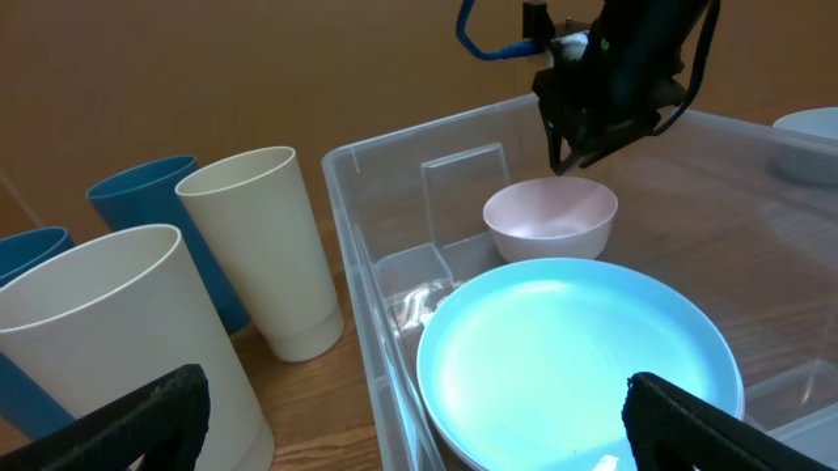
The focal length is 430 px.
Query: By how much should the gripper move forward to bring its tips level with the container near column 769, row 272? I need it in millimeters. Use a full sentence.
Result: The approach-axis offset between the TCP and the container near column 769, row 272 is 219mm.
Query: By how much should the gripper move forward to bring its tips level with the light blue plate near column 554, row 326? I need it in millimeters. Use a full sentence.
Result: The approach-axis offset between the TCP and the light blue plate near column 554, row 326 is 185mm.
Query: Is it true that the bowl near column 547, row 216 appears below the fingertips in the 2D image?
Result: No.
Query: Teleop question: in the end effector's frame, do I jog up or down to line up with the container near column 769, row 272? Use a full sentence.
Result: To aim directly at the container near column 769, row 272, the end effector must shift, in its own frame, down.
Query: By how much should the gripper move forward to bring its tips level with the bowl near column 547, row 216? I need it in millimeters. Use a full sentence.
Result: The approach-axis offset between the TCP and the bowl near column 547, row 216 is 323mm.
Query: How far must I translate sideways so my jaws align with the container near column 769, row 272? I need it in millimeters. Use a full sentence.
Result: Centering the tool tip on the container near column 769, row 272 calls for a sideways translation of 278mm to the right.
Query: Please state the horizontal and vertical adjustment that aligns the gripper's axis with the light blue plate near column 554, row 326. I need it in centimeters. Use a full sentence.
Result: To center the light blue plate near column 554, row 326 on the tool axis, the gripper moves 10.0cm to the right and 12.7cm down.
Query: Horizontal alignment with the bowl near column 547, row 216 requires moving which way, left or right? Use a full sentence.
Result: In this image, the bowl near column 547, row 216 sits on the gripper's right.
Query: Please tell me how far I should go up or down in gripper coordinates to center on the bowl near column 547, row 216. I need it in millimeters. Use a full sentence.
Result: In the gripper's frame, the vertical correction needed to align with the bowl near column 547, row 216 is 98mm down.
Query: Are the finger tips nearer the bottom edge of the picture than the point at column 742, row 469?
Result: No.
